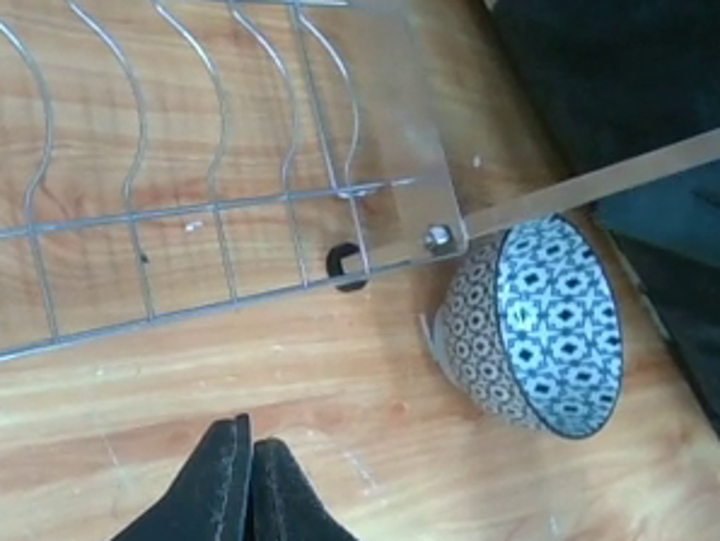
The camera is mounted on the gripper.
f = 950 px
1. distance from camera to the point at (x=13, y=510)?
a. 306 mm
b. 800 mm
c. 495 mm
d. 1294 mm
a
2. How far is the point at (x=460, y=64) from me, looking through this camera?
a. 2898 mm
b. 989 mm
c. 1693 mm
d. 578 mm
d
3. Is the point at (x=402, y=286) in excess of 800 mm from the lens?
a. No
b. Yes
a
4. From the camera's point of view, which is nearer: the point at (x=76, y=153) or the point at (x=266, y=95)?
a. the point at (x=76, y=153)
b. the point at (x=266, y=95)
a
5. Which one is more distant from the lens: the point at (x=117, y=192) or the point at (x=339, y=262)?
a. the point at (x=339, y=262)
b. the point at (x=117, y=192)
a
6. How far off is the point at (x=76, y=153) from the point at (x=460, y=64)?
a. 199 mm
b. 286 mm
c. 411 mm
b
